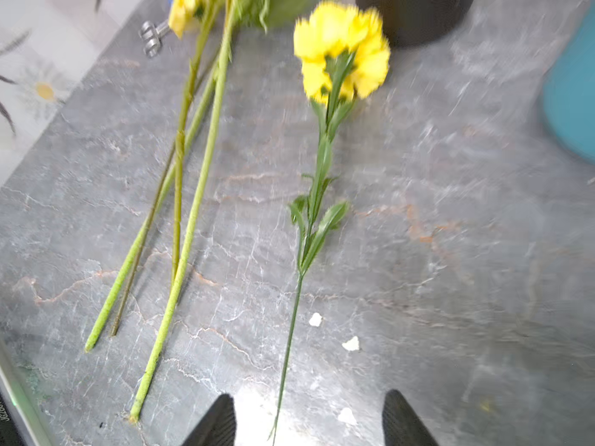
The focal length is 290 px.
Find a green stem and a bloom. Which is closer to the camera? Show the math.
Green stem: pixel (230, 18), depth: about 29.8 cm
Bloom: pixel (338, 29), depth: about 19.3 cm
Comparison: 19.3 < 29.8
Closer to the camera: bloom
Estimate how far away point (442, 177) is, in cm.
21.1
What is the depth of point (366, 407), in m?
0.183
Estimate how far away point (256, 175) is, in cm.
26.5
